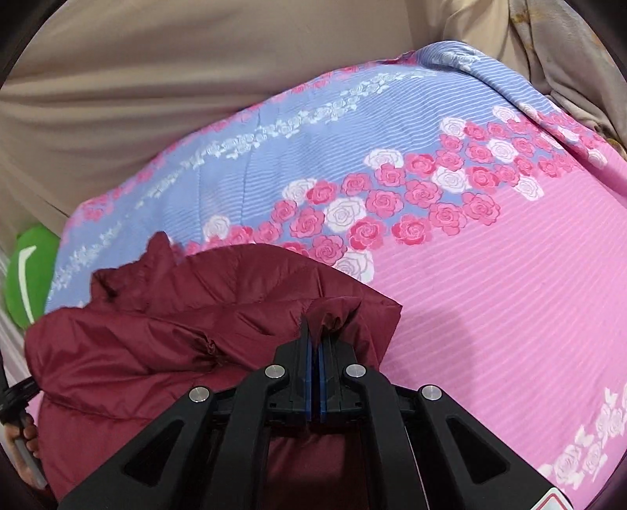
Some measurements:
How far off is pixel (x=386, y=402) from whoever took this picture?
about 62 millimetres

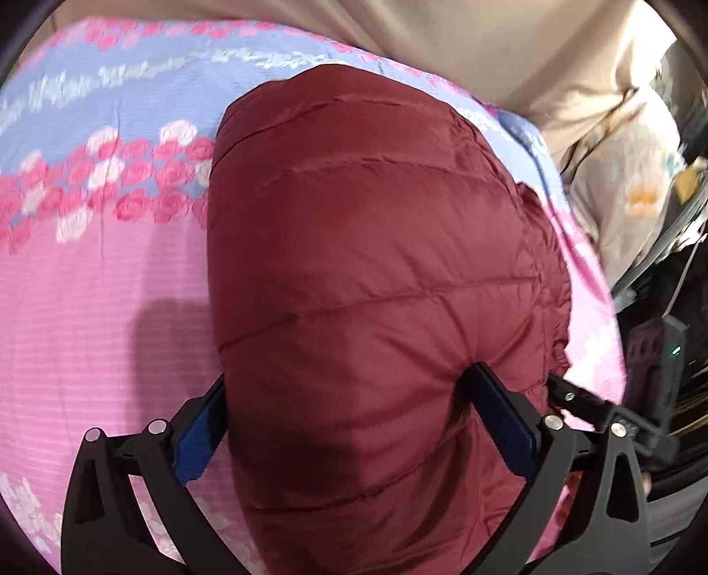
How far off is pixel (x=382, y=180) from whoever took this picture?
about 96 millimetres

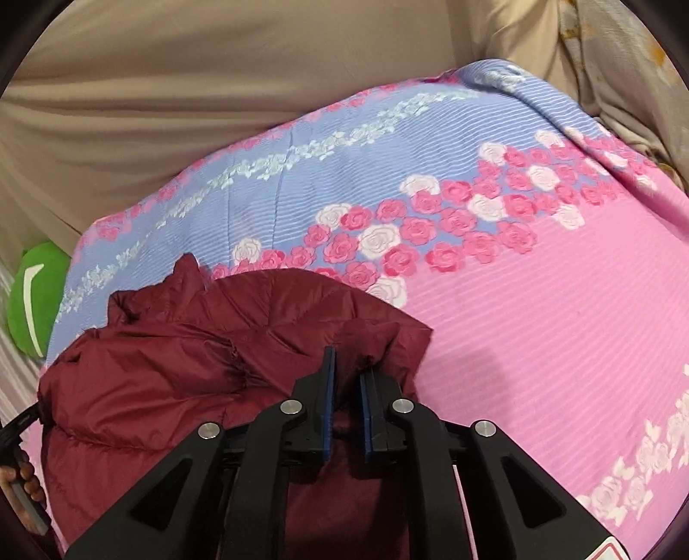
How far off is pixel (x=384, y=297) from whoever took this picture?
about 187 millimetres

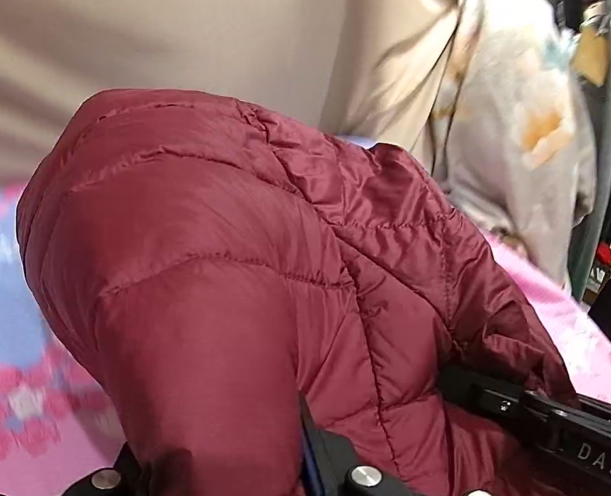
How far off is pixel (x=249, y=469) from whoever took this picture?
about 69 millimetres

